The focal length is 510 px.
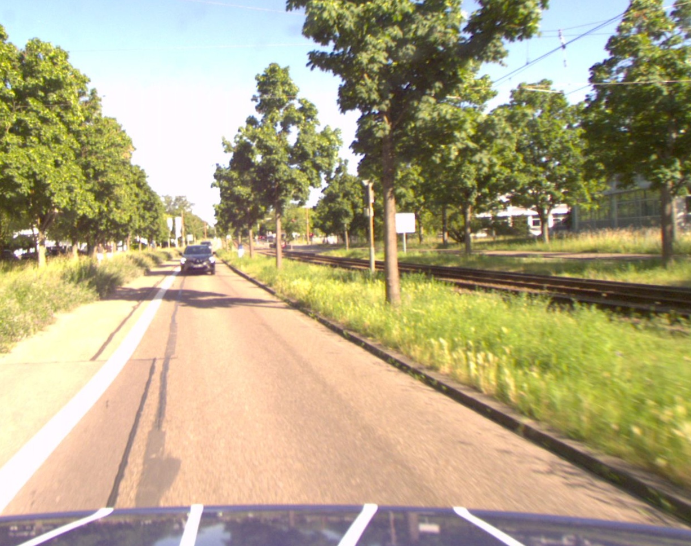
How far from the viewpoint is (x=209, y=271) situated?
87.1 feet

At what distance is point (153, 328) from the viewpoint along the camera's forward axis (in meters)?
9.85

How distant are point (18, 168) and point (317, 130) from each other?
40.0 ft

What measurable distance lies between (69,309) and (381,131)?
8.11m

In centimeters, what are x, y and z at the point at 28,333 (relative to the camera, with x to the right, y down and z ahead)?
(-515, 103, 741)

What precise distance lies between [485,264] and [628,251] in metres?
14.4

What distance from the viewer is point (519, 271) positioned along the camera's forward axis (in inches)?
962

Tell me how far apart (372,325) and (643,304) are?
8761 mm

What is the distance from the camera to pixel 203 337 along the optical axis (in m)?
8.94

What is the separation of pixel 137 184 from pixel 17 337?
47.8 metres

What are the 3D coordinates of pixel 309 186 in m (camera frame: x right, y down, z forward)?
(-1.65, -3.52, 21.29)

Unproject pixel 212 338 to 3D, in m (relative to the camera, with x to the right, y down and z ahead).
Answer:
(-2.38, 1.18, 8.83)

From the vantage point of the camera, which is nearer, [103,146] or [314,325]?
[314,325]

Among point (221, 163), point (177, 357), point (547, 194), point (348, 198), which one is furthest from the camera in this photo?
point (348, 198)

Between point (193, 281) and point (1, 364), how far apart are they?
15456 mm

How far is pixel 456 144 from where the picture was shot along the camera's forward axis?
9.05 m

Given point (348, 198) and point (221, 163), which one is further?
point (348, 198)

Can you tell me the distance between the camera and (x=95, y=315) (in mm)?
11329

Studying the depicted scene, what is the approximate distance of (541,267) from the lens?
24955 millimetres

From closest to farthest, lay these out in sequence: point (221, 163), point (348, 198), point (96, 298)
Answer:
point (96, 298), point (221, 163), point (348, 198)

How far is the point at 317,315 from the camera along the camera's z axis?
10.9m

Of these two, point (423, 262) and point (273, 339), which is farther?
point (423, 262)

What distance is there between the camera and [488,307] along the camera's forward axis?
1082cm
